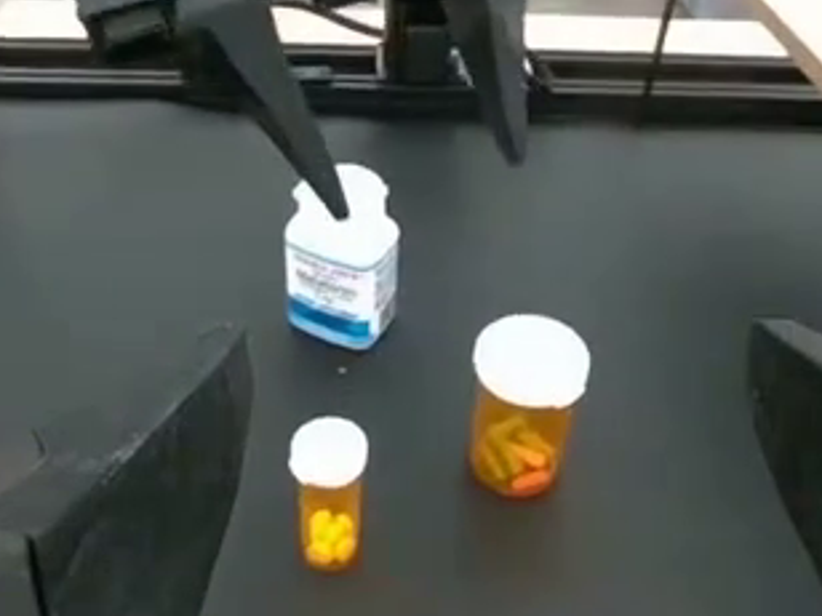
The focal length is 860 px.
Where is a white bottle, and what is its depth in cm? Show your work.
Pixel: (342, 252)
Edges: (286, 256), (396, 256)
Span in pixels = 396 - 286 = 110 px
True span ≈ 5.2 cm
Depth = focal length * true span / span in pixels = 860 * 5.2 / 110 = 40.7 cm
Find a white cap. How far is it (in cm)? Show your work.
Pixel: (532, 353)
Edges: (473, 361), (588, 361)
Span in pixels = 588 - 473 = 115 px
True span ≈ 4.6 cm
Depth = focal length * true span / span in pixels = 860 * 4.6 / 115 = 34.4 cm
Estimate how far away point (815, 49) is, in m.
0.401
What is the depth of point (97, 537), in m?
0.066
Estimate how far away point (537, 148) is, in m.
0.601
